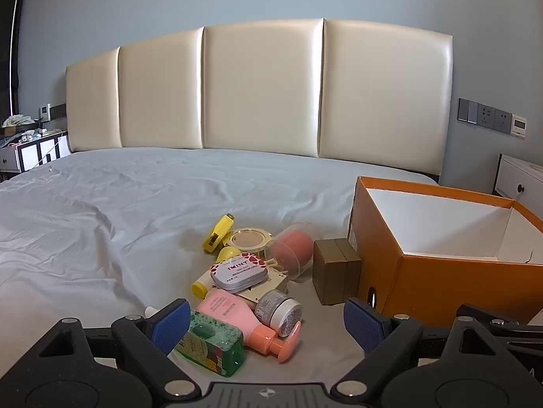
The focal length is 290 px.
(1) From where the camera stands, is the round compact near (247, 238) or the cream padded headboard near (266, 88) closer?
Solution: The closer one is the round compact.
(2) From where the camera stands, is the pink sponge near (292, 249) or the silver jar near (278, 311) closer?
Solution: The closer one is the silver jar.
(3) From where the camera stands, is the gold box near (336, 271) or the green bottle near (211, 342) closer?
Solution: The closer one is the green bottle.
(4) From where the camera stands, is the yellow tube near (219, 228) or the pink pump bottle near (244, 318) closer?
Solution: The closer one is the pink pump bottle.
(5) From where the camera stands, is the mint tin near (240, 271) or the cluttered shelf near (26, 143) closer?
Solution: The closer one is the mint tin.
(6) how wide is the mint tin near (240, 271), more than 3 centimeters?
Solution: Yes
